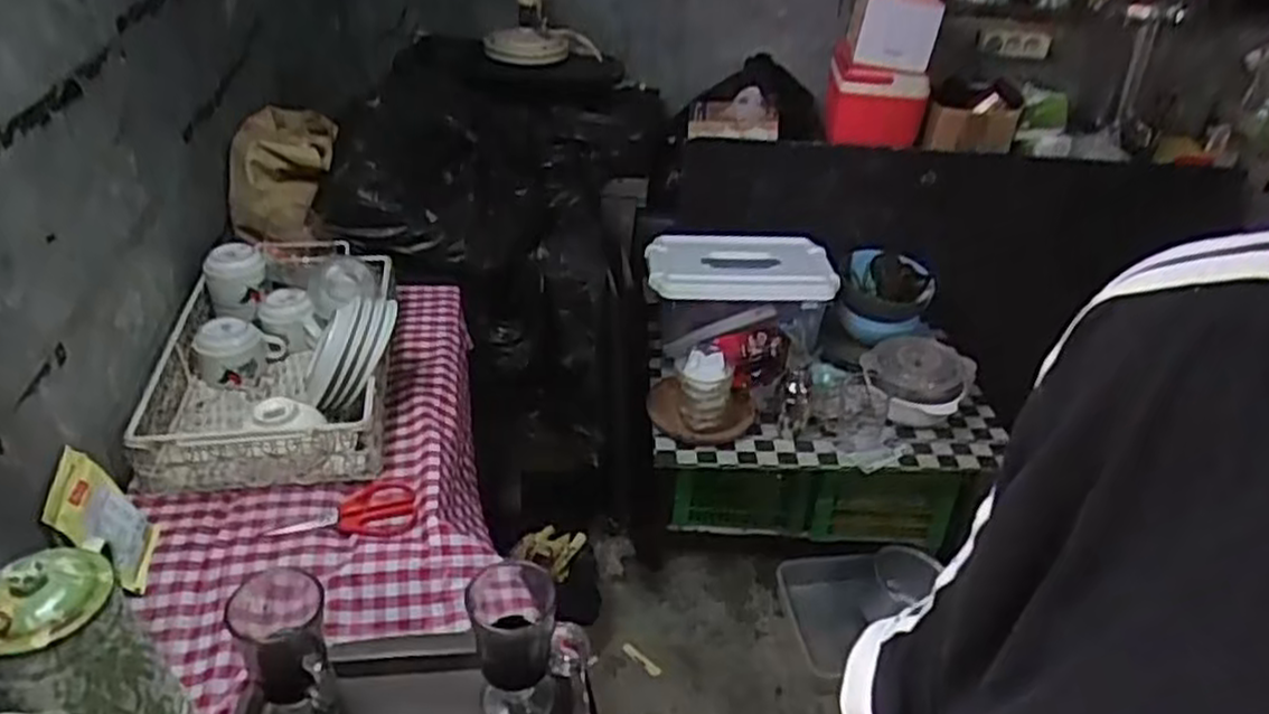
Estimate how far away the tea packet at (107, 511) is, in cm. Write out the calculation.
Edges: (65, 446), (141, 594)
Actual span ≈ 15.6 cm
Span in the image = √((141 − 65)² + (594 − 446)²) = 166 px
Focal length ≈ 850 px
Distance = focal length × actual span ÷ span in the image = 850 × 15.6 ÷ 166 = 79.9 cm
